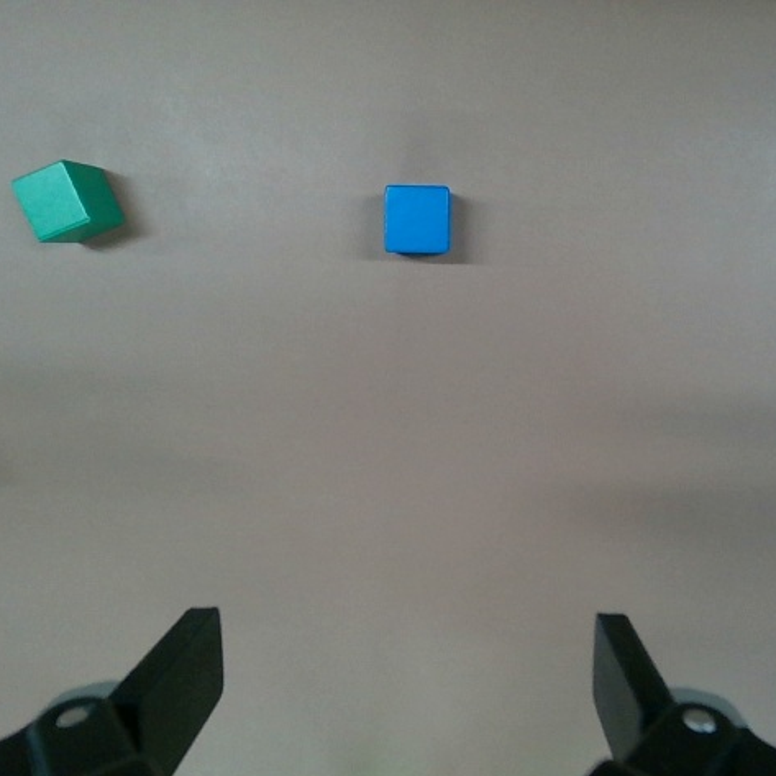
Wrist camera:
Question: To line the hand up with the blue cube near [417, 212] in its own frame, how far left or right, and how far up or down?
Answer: Left: 16 millimetres, then up: 160 millimetres.

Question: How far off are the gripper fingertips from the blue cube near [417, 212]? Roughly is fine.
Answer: About 370 millimetres.

